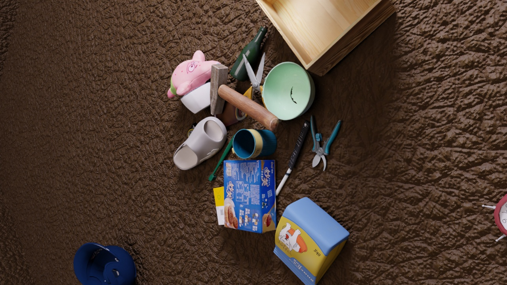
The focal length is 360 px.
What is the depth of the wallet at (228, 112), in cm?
117.2
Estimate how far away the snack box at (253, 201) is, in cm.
107.3
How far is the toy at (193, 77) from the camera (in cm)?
119.5
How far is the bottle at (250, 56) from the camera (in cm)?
107.2
